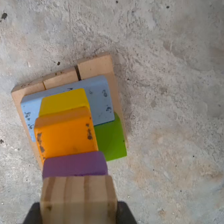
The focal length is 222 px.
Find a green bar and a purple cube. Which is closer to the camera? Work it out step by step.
Green bar: pixel (112, 138), depth ≈ 16.2 cm
Purple cube: pixel (74, 165), depth ≈ 10.4 cm
Compare the depths: 10.4 < 16.2
Closer: purple cube
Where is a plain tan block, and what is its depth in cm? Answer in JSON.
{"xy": [79, 221], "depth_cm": 8.6}
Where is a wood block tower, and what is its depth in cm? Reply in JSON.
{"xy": [65, 115], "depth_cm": 11.3}
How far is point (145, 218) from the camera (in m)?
0.224
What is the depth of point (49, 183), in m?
0.093
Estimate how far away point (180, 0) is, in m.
0.168
